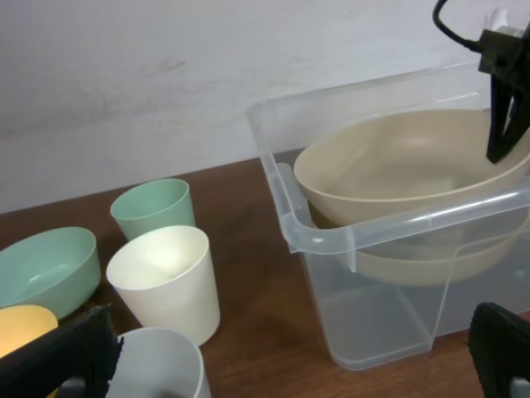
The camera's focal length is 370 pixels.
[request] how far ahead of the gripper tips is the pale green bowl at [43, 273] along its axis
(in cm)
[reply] Roughly 26.2 centimeters ahead of the tips.
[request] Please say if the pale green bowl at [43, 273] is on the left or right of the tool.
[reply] Going by the photo, left.
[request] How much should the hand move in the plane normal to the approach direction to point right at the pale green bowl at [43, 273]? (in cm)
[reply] Go 28.7 centimeters left and 19.1 centimeters down.
